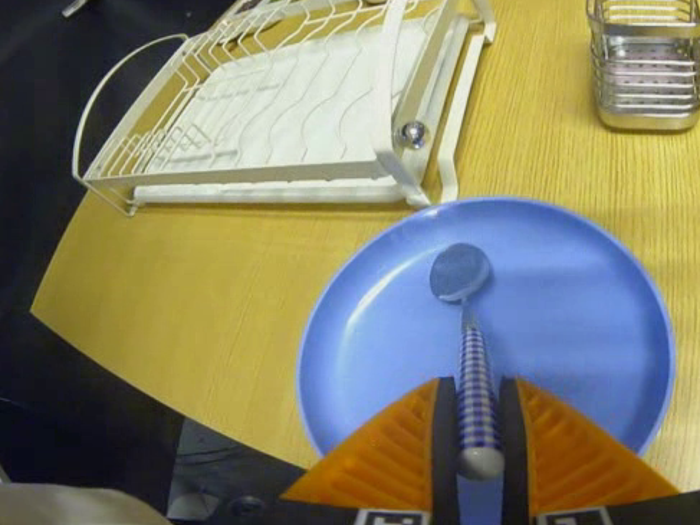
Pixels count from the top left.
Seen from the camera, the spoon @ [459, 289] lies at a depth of 24 centimetres.
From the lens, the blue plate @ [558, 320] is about 21 centimetres away.
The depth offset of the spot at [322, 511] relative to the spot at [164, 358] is -29 centimetres.
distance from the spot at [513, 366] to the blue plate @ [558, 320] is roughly 3 centimetres
